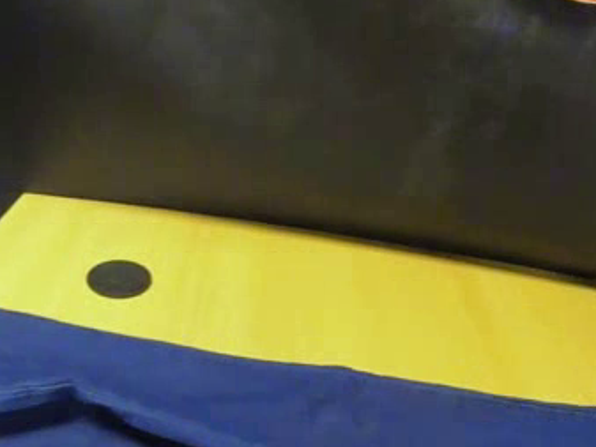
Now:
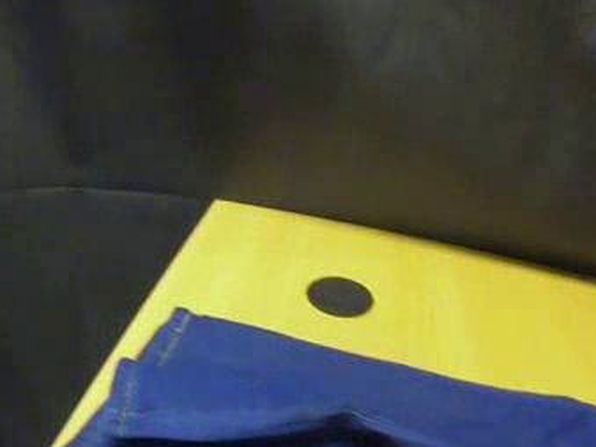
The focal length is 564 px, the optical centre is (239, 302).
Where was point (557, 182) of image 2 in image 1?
[341, 154]
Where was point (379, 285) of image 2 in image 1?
[162, 266]
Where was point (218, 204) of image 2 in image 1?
[24, 197]
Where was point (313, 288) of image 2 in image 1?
[94, 273]
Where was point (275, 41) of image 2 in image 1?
[50, 40]
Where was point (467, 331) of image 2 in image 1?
[243, 306]
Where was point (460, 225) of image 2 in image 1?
[249, 203]
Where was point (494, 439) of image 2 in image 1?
[248, 411]
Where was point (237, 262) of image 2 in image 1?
[26, 252]
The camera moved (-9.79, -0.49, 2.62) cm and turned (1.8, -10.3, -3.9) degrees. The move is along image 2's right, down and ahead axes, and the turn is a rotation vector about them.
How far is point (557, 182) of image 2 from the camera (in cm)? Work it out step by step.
In image 1: (341, 154)
Lens distortion: too large to triangulate
Estimated depth ~ 44.0 cm
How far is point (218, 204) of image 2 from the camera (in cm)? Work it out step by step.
In image 1: (24, 197)
Lens distortion: too large to triangulate
Estimated depth ~ 56.8 cm
